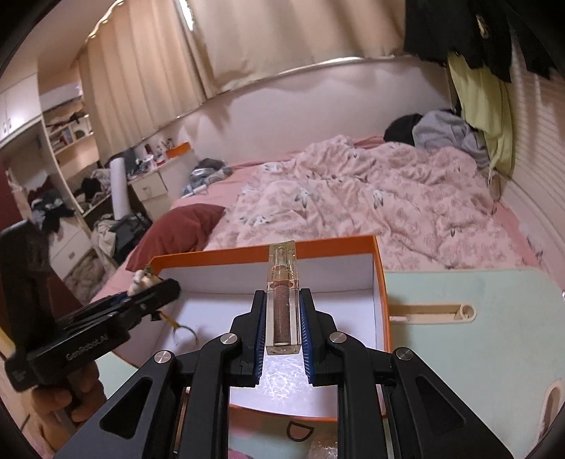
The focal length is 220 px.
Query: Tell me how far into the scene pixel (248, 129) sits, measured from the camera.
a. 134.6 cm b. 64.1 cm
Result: a. 134.6 cm
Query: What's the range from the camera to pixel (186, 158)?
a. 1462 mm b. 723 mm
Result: a. 1462 mm
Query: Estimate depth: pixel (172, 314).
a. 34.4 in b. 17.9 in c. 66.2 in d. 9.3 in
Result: d. 9.3 in
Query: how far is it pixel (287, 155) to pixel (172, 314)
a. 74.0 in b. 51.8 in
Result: b. 51.8 in
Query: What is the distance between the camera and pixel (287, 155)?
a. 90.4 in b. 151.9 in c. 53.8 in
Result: c. 53.8 in
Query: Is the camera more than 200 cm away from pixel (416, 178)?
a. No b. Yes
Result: a. No
